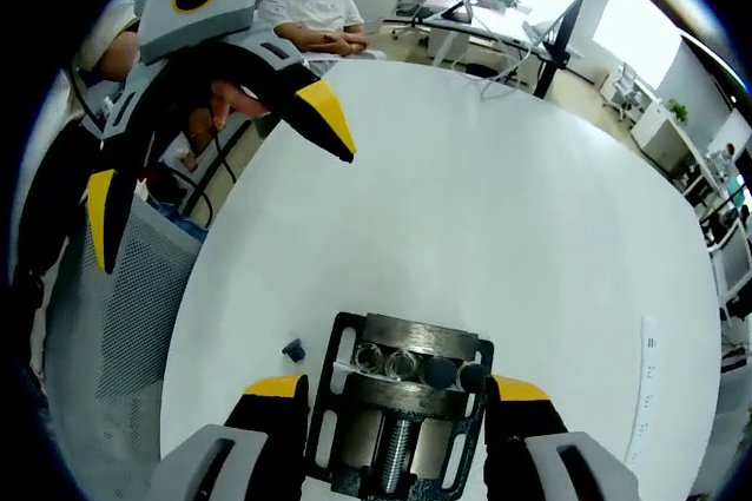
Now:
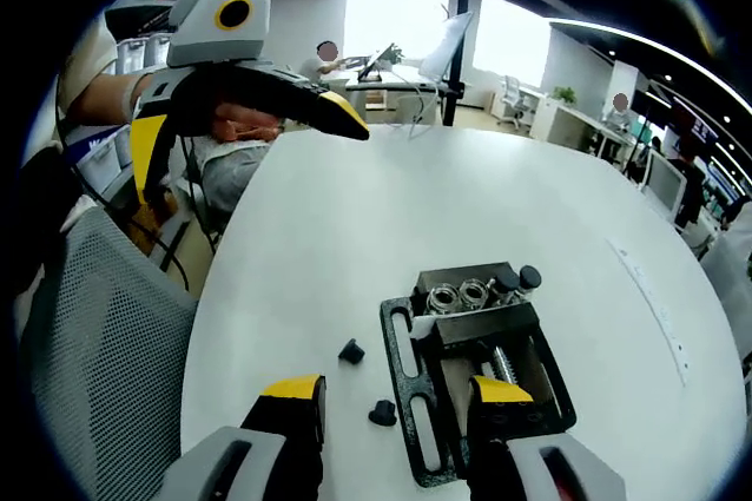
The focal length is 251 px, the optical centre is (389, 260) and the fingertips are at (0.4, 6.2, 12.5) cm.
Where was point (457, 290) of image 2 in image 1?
[386, 357]
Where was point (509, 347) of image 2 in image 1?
[416, 423]
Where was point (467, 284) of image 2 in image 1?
[396, 357]
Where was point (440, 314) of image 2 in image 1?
[358, 370]
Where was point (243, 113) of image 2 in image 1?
[231, 94]
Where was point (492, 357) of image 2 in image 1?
[395, 426]
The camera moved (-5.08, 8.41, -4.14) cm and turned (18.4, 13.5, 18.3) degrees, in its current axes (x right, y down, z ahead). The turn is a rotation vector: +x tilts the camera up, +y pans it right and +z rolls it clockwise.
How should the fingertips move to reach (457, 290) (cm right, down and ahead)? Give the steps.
Match in image 1: (386, 357)
Lens distortion: small
Corrected for the turn = (386, 357) rotated by (-18.4, -13.5, -18.3) degrees = (372, 474)
Parallax in y = 474 − 290 = 184 px
Pixels from centre = 474 − 260 = 214 px
Depth = (focal length × move down − pixels from centre × move ahead) ÷ parallax = (251 × 8.41 − 214 × (-4.14)) ÷ 184 = (2110.91 − (-885.96)) ÷ 184 = 2996.87 ÷ 184 = 16.3 cm
Right of the camera ≈ 4.6 cm
Down from the camera ≈ 2.0 cm
From the fingertips = (right, down, depth) − fingertips = (4.6, 2.0, 16.3) − (0.4, 6.2, 12.5) = (4.2, -4.2, 3.8) cm
Would closing now pinch that exact spot? no
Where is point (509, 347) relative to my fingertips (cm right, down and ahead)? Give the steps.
Match in image 1: (416, 423)
Lens distortion: too large to triangulate
Depth by eye ≈ 15.1 cm
Right of the camera ≈ 8.3 cm
Down from the camera ≈ 6.0 cm
From the fingertips = (right, down, depth) − fingertips = (8.3, 6.0, 15.1) − (0.4, 6.2, 12.5) = (7.9, -0.2, 2.6) cm
Would closing now pinch that exact spot? no
